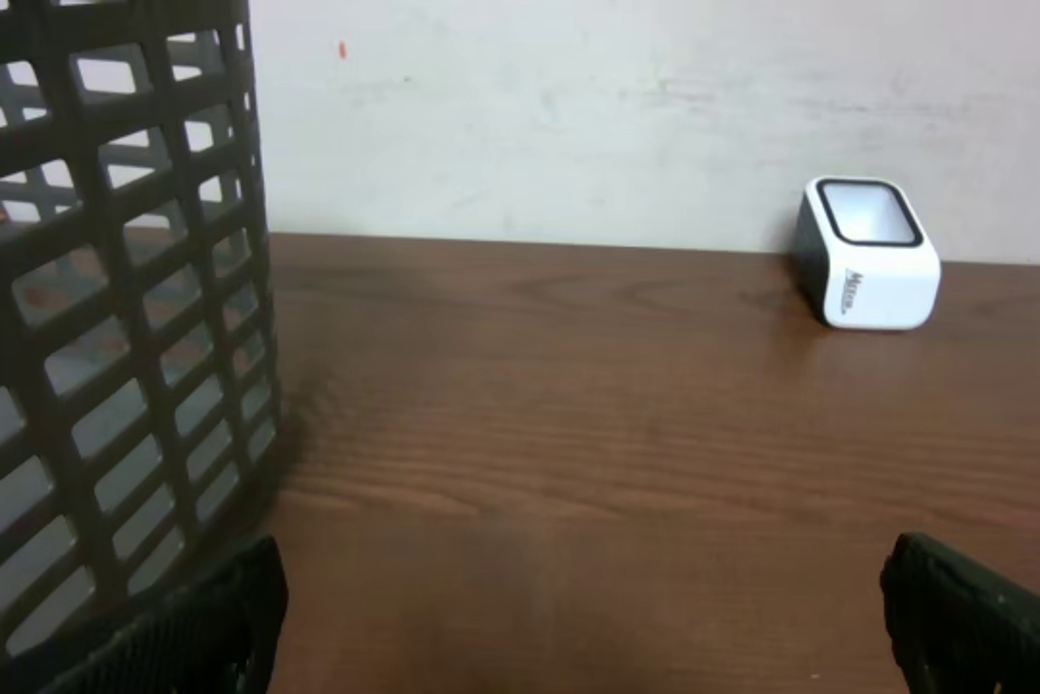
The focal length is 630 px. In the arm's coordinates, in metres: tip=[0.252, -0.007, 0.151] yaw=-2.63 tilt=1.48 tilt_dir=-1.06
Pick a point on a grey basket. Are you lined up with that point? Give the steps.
Grey basket: pixel (118, 382)
Spot straight below the gripper: below the picture
Error right in the picture ≈ -0.137 m
Error up in the picture ≈ 0.091 m
Picture right, in the arm's axes = (cos(yaw), sin(yaw)) = (cos(-2.63), sin(-2.63)) = (-0.872, -0.490)
Picture up, in the arm's axes = (-sin(yaw), cos(yaw)) = (0.490, -0.872)
Move = error right × picture right + error up × picture up = -0.137 × (-0.872, -0.490) + 0.091 × (0.490, -0.872) = (0.164, -0.012) m
Goal = tip + move = (0.252, -0.007) + (0.164, -0.012) = (0.416, -0.019) m
Distance to move = √(0.164² + (-0.012)²) = 0.164 m
Lined up (within 0.02 m)? 0.164 ≥ 0.02, so no
